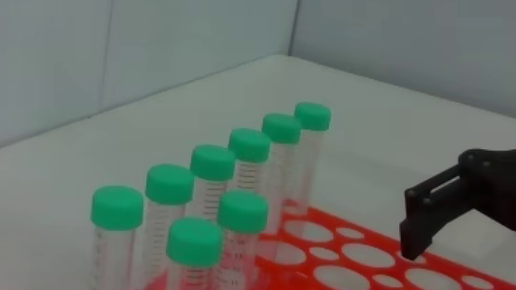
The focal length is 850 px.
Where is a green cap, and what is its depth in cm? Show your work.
Position in the image: (194, 238)
Edge pixels: (168, 242), (222, 242)
Span in the image = 222 - 168 = 54 px
Actual span ≈ 2.2 cm
Depth = focal length * actual span / span in the image = 850 * 2.2 / 54 = 34.6 cm
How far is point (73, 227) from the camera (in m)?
0.561
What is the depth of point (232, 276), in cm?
37.5
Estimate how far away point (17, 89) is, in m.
0.652
